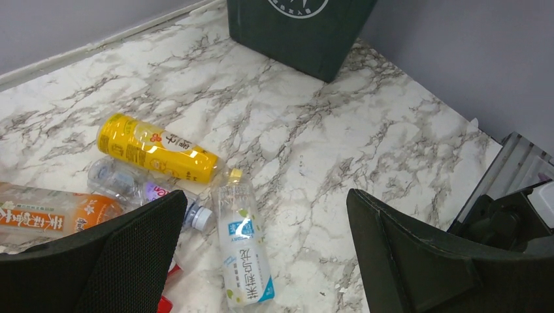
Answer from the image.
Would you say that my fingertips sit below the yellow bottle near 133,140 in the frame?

yes

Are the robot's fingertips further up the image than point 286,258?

yes

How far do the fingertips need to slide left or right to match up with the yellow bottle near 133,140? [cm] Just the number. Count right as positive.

-20.4

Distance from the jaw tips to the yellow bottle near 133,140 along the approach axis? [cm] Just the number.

20.6

